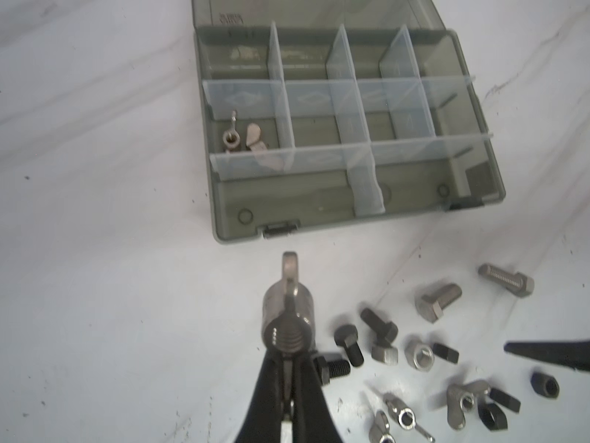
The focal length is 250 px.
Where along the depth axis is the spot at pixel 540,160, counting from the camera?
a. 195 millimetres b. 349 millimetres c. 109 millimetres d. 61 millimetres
b. 349 millimetres

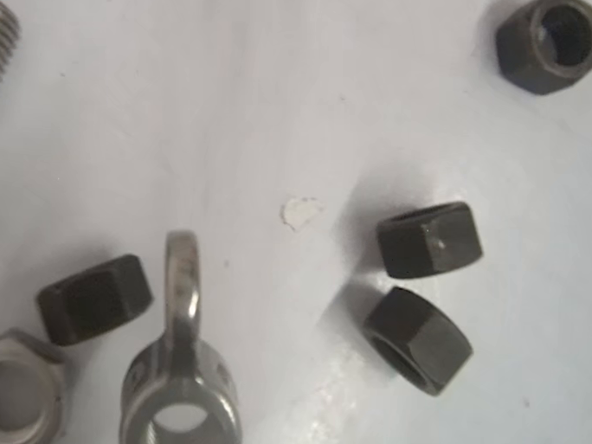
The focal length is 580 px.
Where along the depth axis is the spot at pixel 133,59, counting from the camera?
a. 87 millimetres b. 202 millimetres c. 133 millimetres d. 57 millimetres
c. 133 millimetres

